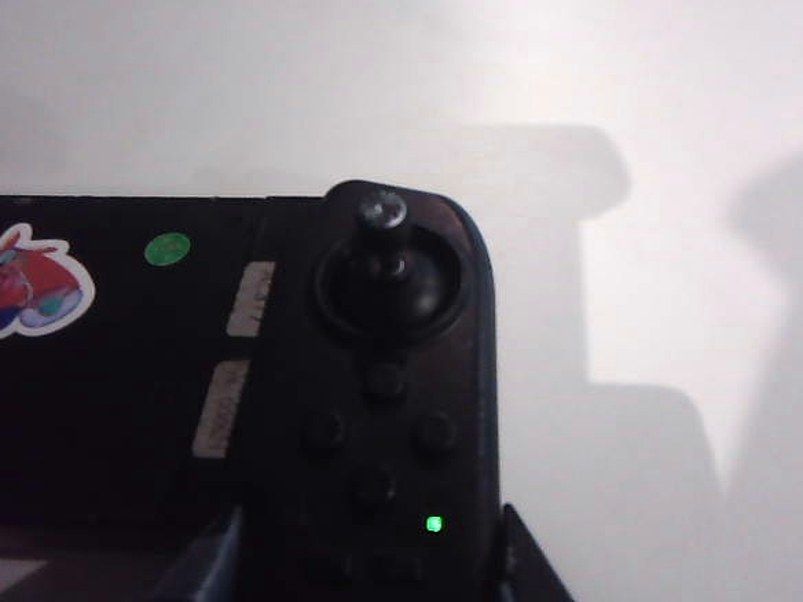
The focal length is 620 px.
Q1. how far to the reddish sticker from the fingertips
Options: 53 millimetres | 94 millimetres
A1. 94 millimetres

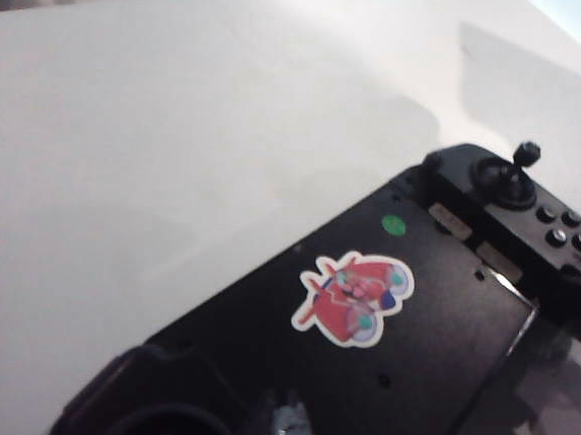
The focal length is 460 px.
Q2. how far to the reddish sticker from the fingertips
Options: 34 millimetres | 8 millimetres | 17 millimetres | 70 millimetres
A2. 70 millimetres

